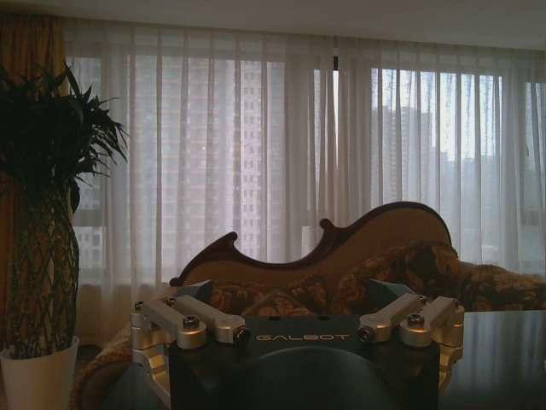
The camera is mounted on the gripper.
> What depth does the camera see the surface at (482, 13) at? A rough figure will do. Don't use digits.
seven feet
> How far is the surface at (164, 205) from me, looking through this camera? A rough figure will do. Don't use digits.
eight feet
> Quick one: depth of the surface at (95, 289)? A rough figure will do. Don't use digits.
eight feet
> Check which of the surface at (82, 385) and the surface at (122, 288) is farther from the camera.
the surface at (122, 288)
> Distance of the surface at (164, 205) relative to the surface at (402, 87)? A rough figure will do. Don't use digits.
seven feet
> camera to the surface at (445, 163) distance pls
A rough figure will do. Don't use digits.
nine feet
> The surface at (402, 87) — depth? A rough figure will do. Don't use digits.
nine feet
